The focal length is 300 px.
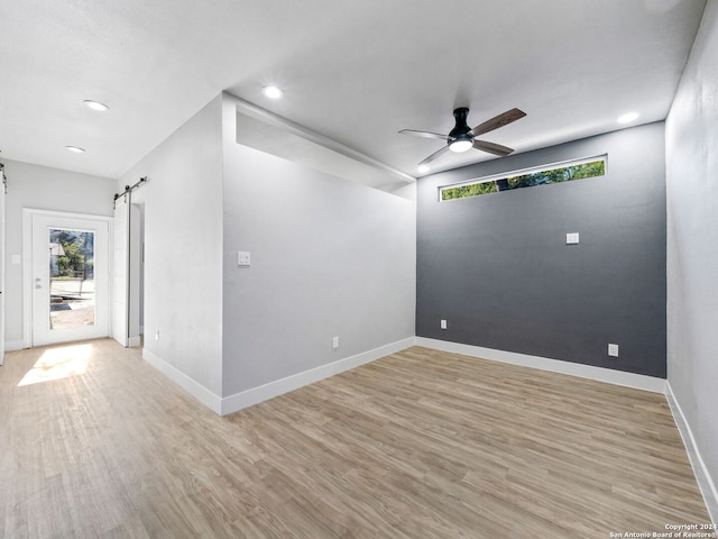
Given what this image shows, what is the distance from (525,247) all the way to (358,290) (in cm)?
228

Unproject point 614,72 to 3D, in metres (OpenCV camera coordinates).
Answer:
(2.00, -1.54, 2.37)

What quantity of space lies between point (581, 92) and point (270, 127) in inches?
116

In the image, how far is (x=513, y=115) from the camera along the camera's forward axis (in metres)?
2.41

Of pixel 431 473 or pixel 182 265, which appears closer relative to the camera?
pixel 431 473

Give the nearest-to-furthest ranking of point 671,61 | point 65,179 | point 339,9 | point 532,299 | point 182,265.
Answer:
point 339,9, point 671,61, point 182,265, point 532,299, point 65,179

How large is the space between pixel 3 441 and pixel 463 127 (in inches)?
175

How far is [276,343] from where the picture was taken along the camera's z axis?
3049mm

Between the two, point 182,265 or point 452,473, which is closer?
point 452,473

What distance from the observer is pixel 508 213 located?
13.5ft

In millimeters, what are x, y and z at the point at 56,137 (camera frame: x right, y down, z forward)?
(-3607, -1573, 3602)

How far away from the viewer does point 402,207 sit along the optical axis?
188 inches

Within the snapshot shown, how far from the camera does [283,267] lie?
123 inches

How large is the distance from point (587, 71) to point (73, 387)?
5.55m

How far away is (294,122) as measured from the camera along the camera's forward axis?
3236 millimetres

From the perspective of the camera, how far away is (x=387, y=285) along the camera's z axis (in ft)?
14.9

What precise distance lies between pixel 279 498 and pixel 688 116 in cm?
373

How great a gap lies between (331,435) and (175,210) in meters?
2.85

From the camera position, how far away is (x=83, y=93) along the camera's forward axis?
2693 millimetres

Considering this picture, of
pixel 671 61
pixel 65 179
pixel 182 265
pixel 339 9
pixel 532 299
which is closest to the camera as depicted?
pixel 339 9

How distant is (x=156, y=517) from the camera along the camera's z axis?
1.53 m

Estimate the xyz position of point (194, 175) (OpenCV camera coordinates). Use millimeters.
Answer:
(-1642, -936, 3016)
